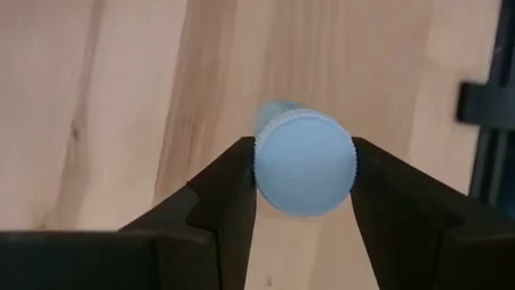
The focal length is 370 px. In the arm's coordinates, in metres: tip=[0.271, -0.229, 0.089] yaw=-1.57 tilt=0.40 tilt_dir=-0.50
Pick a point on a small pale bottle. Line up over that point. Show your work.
Small pale bottle: pixel (305, 160)
Going straight down, the gripper lands at: (300, 155)
Error right in the image ≈ -0.001 m
Error up in the image ≈ 0.001 m
Image right, in the arm's axes = (cos(yaw), sin(yaw)) = (cos(-1.57), sin(-1.57)) = (0.001, -1.000)
Image up, in the arm's axes = (-sin(yaw), cos(yaw)) = (1.000, 0.001)
Move = error right × image right + error up × image up = -0.001 × (0.001, -1.000) + 0.001 × (1.000, 0.001) = (0.001, 0.001) m
New position = tip + move = (0.271, -0.229) + (0.001, 0.001) = (0.272, -0.228) m
Length of the move = √(0.001² + 0.001²) = 0.001 m
Already lined up (within 0.02 m)? 0.001 < 0.02, so yes
